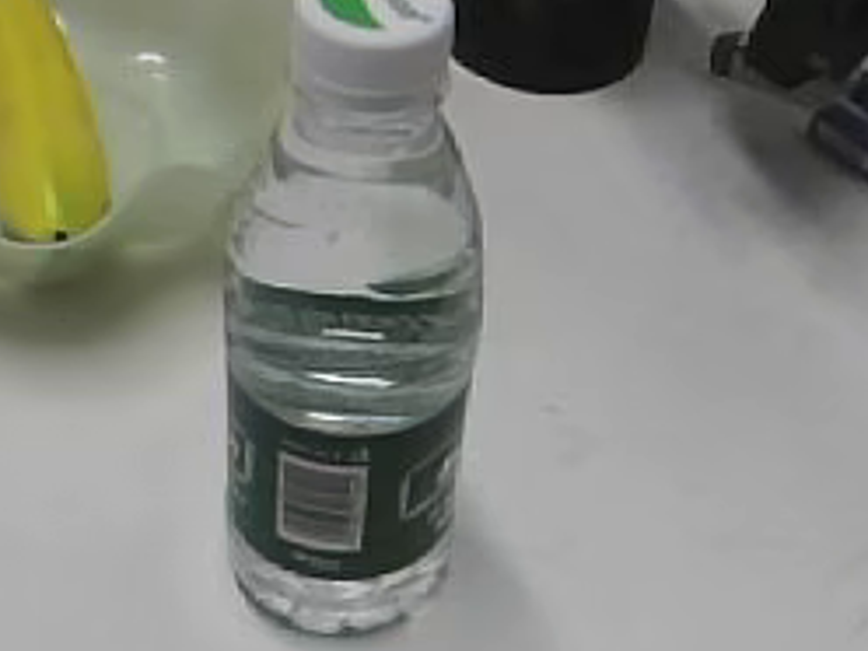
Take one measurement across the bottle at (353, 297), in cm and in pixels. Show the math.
Real span ≈ 5.5 cm
Edges: (225, 297), (481, 297)
Span in pixels = 481 - 225 = 256 px
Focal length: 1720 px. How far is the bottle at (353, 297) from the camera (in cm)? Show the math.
Depth = focal length × real span / span in pixels = 1720 × 5.5 / 256 = 37.0 cm
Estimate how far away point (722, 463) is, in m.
0.487
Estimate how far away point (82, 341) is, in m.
0.501
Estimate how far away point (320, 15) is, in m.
0.323
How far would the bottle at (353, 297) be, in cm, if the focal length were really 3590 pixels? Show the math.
Depth = focal length × real span / span in pixels = 3590 × 5.5 / 256 = 77.1 cm
